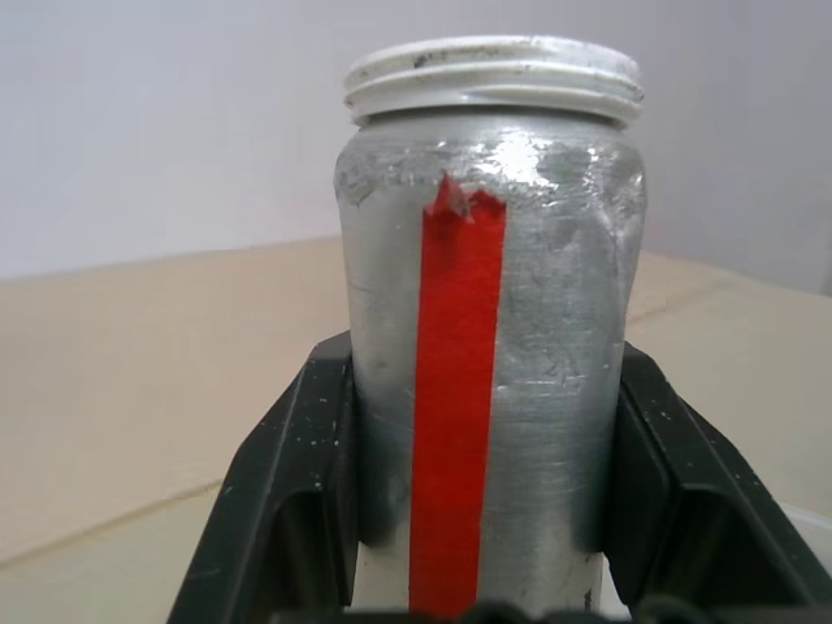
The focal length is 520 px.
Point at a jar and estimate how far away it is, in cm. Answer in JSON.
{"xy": [493, 259], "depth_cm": 5.9}
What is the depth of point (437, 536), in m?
0.065
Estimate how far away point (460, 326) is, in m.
0.060
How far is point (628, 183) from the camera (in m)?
0.064
